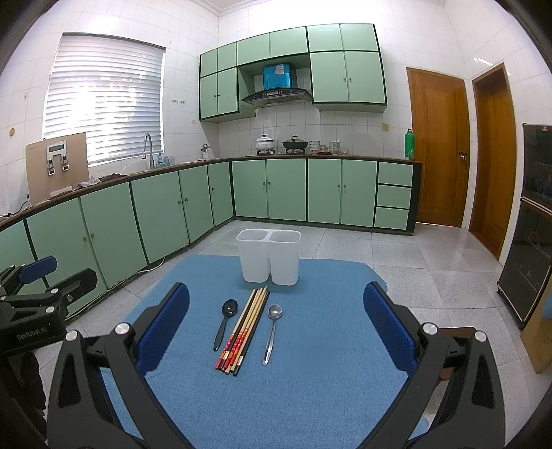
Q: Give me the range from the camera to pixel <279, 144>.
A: 266.6 cm
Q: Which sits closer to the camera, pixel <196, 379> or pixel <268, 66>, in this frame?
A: pixel <196, 379>
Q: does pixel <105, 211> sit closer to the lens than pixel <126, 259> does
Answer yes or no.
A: yes
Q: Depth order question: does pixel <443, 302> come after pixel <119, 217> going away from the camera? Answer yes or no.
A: no
